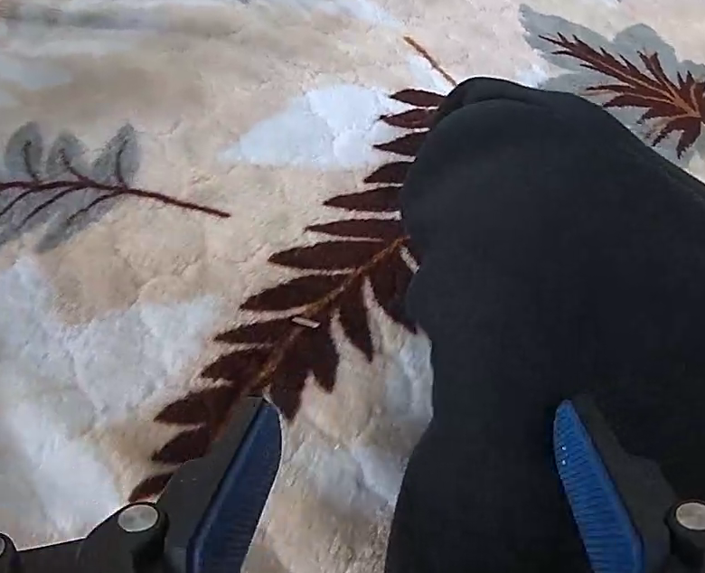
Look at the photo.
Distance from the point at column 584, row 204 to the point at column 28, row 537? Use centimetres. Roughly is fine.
~17 centimeters
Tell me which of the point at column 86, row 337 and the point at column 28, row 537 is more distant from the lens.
the point at column 86, row 337
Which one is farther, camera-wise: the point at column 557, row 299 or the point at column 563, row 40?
the point at column 563, row 40
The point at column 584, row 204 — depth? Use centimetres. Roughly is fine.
~13 centimeters
